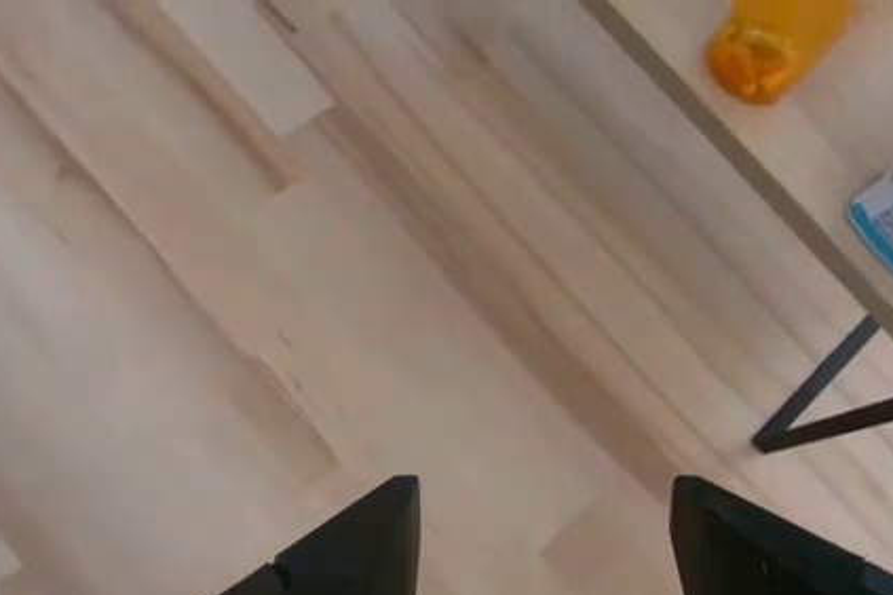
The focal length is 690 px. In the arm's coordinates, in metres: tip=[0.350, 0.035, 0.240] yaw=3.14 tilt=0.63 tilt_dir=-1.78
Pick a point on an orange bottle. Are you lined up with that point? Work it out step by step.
Orange bottle: pixel (777, 34)
Spot straight below the gripper: (434, 542)
Offset right in the image ≈ 0.107 m
Offset up in the image ≈ 0.173 m
Image right, in the arm's axes = (cos(yaw), sin(yaw)) = (cos(3.14), sin(3.14)) = (-1.000, 0.002)
Image up, in the arm's axes = (-sin(yaw), cos(yaw)) = (-0.002, -1.000)
Move = offset right × image right + offset up × image up = 0.107 × (-1.000, 0.002) + 0.173 × (-0.002, -1.000) = (-0.107, -0.173) m
Goal = tip + move = (0.350, 0.035) + (-0.107, -0.173) = (0.243, -0.138) m
Length of the move = √((-0.107)² + (-0.173)²) = 0.203 m
Lined up (within 0.02 m)? 0.203 ≥ 0.02, so no
